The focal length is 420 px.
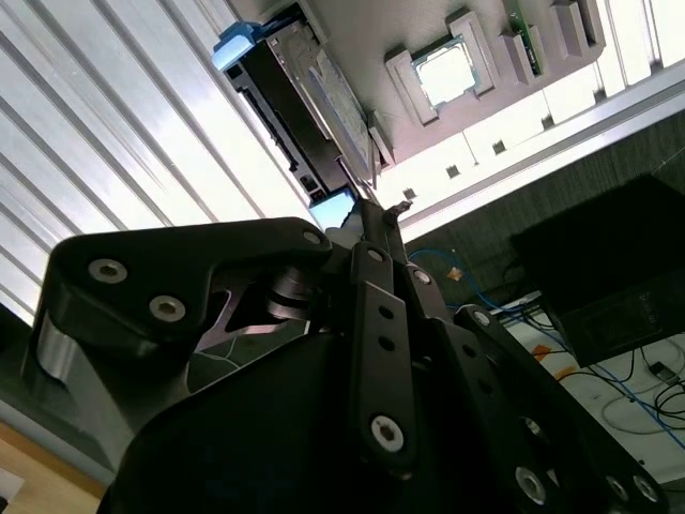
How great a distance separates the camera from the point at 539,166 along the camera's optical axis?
341 mm

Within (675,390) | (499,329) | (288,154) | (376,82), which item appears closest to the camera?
(499,329)

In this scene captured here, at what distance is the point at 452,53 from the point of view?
0.923ft

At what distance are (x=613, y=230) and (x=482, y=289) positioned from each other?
44.1 cm

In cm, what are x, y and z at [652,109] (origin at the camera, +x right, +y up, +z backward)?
(23.4, 10.9, -31.4)

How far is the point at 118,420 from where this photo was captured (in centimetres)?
6.5

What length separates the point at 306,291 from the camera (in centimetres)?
11.2

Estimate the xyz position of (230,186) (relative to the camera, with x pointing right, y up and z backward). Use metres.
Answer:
(-0.094, 0.057, -0.359)

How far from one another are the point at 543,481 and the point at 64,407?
0.085 m

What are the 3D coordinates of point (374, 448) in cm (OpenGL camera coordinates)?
(0.5, -2.8, -6.1)

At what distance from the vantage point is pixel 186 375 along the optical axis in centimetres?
7.7

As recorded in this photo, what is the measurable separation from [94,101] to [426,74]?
0.251 m

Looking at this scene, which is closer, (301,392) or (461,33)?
(301,392)

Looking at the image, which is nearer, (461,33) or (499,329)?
(499,329)

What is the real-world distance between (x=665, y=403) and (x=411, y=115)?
5.739 feet

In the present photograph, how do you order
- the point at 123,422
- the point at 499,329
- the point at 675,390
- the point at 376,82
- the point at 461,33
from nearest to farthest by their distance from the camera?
the point at 123,422 → the point at 499,329 → the point at 461,33 → the point at 376,82 → the point at 675,390

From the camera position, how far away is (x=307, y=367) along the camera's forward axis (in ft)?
0.256

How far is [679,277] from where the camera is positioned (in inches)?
35.95

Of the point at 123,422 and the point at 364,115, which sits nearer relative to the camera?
the point at 123,422

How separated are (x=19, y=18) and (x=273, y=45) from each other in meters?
0.253

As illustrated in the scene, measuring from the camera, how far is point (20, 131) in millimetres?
336

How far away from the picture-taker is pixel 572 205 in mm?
1240
